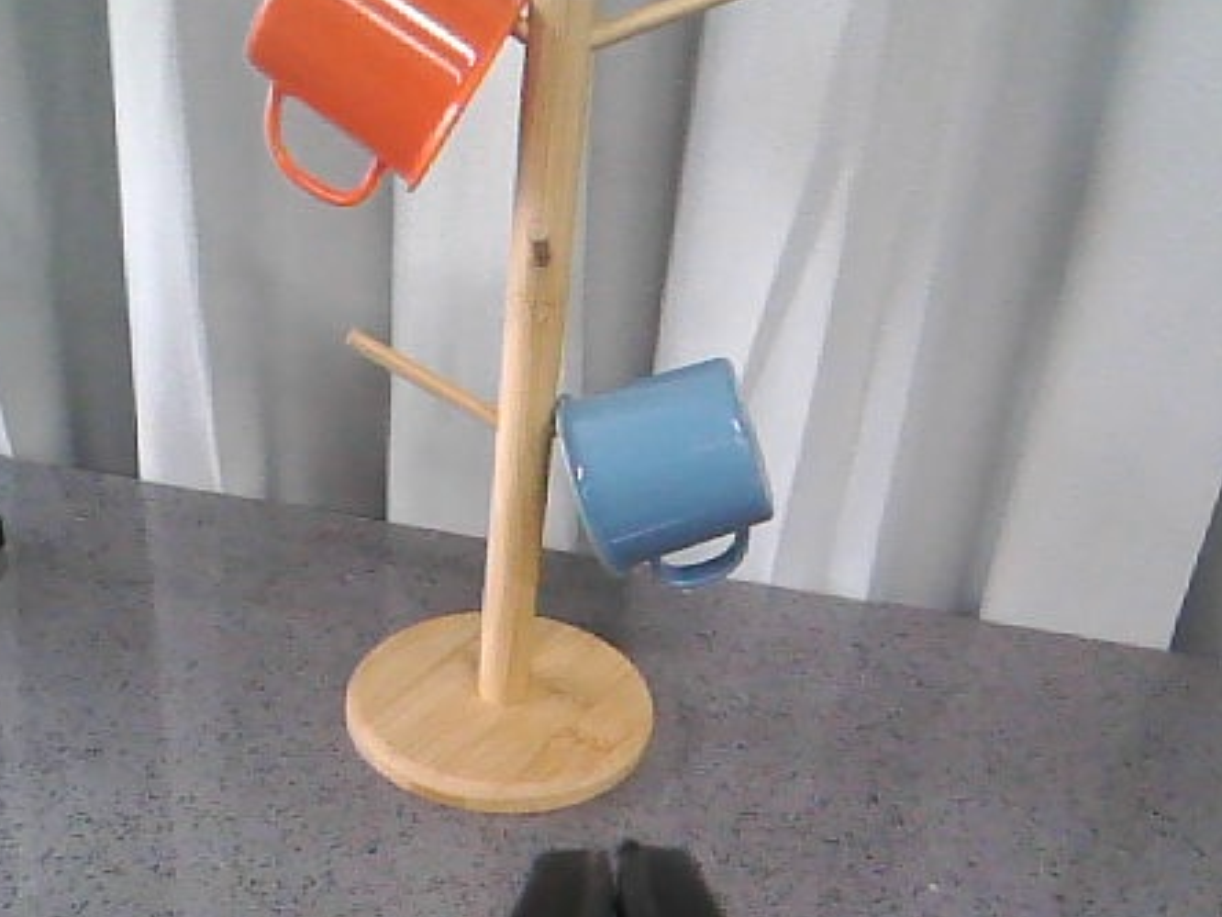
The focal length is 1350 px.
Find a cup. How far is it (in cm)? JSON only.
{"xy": [661, 452], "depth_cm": 49.1}
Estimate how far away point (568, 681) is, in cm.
59.9
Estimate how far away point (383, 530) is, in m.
0.71
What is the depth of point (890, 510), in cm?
68.4
